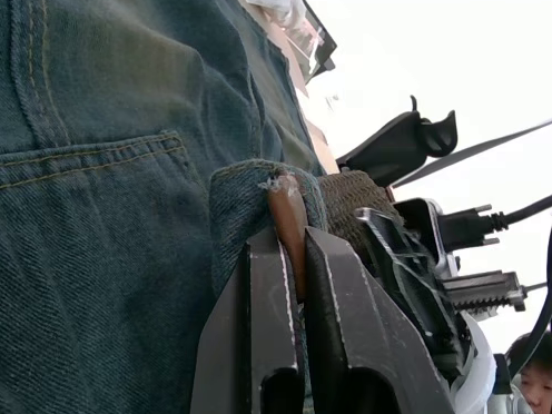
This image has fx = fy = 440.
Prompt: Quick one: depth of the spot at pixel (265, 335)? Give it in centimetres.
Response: 6.4 cm.

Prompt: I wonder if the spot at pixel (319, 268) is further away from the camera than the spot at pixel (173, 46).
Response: No.

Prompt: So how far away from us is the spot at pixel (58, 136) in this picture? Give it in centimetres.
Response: 13.4 cm.

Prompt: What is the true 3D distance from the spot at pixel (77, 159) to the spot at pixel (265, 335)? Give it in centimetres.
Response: 10.1 cm.

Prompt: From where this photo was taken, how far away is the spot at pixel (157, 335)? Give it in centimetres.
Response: 13.2 cm.

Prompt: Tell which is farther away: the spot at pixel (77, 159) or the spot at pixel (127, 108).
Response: The spot at pixel (127, 108).

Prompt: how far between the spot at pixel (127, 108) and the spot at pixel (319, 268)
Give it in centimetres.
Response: 13.5 cm.

